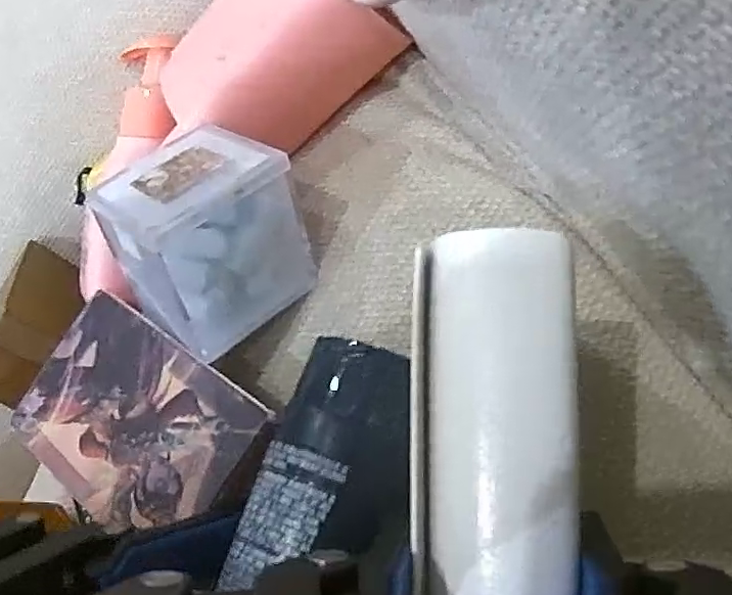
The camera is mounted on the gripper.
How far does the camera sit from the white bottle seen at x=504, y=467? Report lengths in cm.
12 centimetres from the camera.
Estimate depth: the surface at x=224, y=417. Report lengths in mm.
Approximately 219 millimetres.
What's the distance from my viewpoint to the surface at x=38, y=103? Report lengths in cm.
The depth is 33 centimetres.
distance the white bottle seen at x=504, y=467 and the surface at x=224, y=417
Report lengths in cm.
About 12 centimetres.
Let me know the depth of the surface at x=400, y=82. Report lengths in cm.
27 centimetres or so.
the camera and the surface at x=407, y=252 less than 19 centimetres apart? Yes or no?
No.
